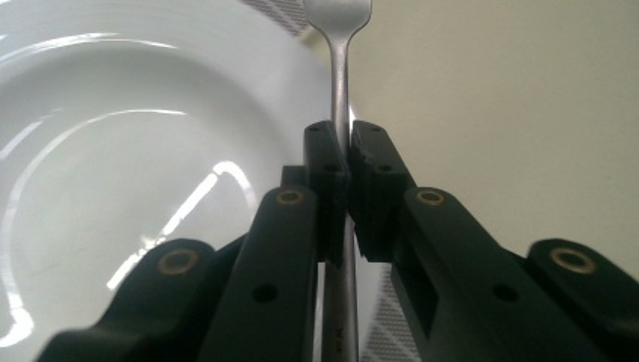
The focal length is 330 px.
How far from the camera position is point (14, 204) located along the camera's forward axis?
0.464 ft

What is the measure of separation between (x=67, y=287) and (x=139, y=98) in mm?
89

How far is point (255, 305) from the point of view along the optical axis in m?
0.051

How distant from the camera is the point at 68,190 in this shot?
14.6cm

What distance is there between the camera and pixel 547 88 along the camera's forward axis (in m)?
0.190

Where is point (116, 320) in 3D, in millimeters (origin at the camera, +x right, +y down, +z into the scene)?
(-31, 21, 50)

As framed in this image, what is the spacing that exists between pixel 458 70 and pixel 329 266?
0.148 m

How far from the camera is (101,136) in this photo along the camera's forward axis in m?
0.151

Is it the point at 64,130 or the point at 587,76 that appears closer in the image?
the point at 64,130

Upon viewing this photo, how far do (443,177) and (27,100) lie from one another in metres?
0.196

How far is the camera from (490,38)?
190 millimetres

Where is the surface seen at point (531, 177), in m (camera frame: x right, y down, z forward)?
(0.117, -0.002, 0.180)

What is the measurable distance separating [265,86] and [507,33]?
0.150 metres

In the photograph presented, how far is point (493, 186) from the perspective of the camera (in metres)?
0.177

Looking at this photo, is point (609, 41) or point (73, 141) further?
point (609, 41)

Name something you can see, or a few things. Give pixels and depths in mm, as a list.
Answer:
- fork (341, 68): 120 mm
- beige tray (513, 113): 184 mm
- plate (136, 174): 151 mm

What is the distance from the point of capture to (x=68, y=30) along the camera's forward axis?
0.134 m

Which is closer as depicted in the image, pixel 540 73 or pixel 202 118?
pixel 202 118
